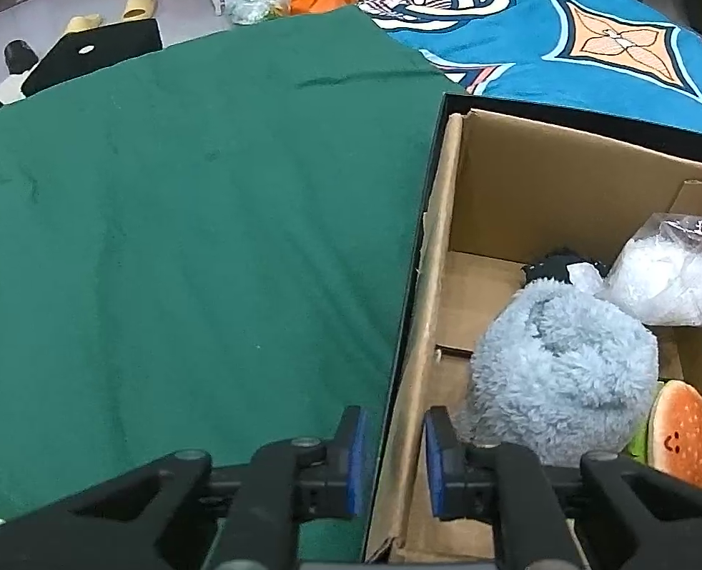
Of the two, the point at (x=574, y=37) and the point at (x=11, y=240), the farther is the point at (x=574, y=37).
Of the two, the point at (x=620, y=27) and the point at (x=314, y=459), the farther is the point at (x=620, y=27).
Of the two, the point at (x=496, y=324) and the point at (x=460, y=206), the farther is the point at (x=460, y=206).
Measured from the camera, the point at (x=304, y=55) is 0.49 m away.
